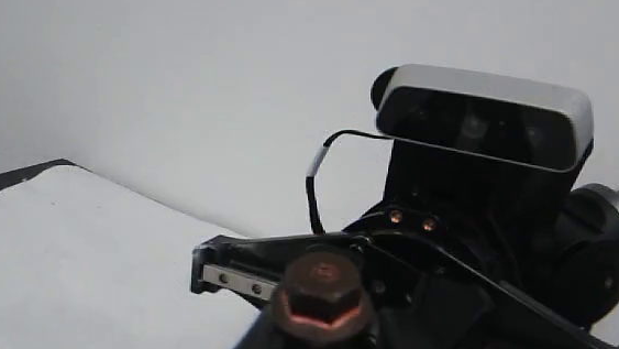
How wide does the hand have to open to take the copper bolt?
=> About 1.8cm
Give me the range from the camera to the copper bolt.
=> About 10.2cm
